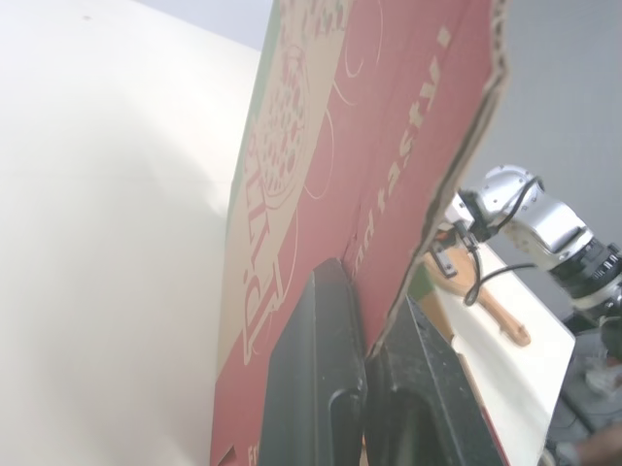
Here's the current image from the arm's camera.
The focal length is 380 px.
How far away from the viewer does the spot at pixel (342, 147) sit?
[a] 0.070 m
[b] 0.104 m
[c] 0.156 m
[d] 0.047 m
b
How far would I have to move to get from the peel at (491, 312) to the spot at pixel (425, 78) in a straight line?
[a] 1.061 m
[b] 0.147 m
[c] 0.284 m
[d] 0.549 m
d
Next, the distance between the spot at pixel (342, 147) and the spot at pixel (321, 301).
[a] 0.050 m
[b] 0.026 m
a
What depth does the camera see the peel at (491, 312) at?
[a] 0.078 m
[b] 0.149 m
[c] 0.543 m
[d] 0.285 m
c
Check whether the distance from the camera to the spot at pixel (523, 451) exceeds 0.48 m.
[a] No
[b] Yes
a
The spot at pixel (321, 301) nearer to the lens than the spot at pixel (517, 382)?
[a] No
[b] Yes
b
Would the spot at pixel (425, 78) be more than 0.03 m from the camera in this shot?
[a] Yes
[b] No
a
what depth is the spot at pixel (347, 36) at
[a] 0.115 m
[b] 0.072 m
a
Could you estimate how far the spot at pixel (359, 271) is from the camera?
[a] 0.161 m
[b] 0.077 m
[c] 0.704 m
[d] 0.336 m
b
